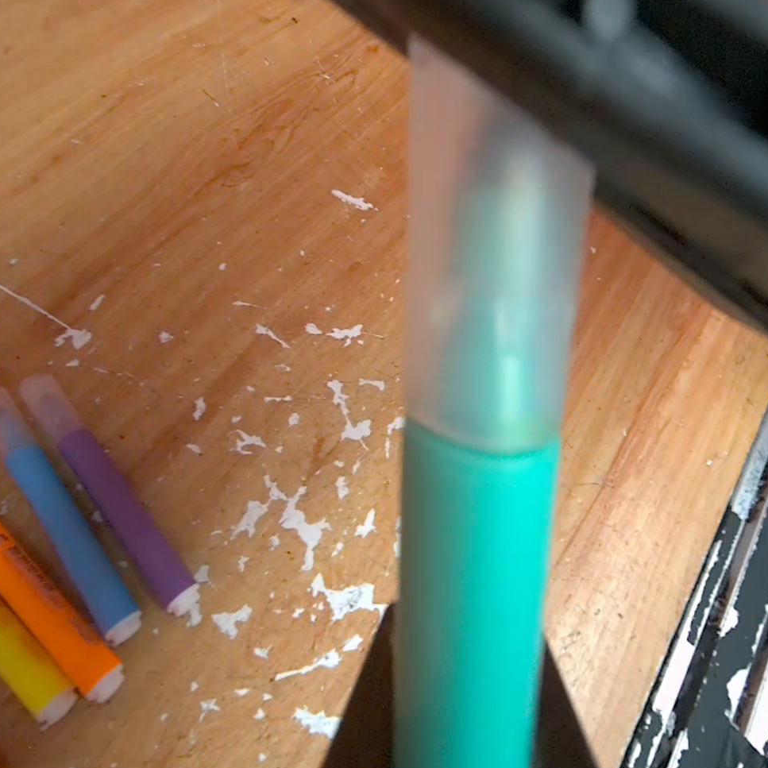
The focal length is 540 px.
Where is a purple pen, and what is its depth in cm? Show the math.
Pixel: (160, 568)
Edge pixels: (29, 378), (190, 610)
Size in pixels = √((190 - 29)² + (610 - 378)²) = 282 px
Real size ≈ 13.6 cm
Distance = focal length · real size / size in pixels = 540 · 13.6 / 282 = 26.0 cm
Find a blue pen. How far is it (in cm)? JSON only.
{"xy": [92, 571], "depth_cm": 24.3}
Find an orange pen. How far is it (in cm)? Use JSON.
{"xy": [76, 647], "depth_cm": 23.1}
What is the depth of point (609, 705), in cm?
26.6
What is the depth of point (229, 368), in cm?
30.0
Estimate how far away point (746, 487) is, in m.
0.328
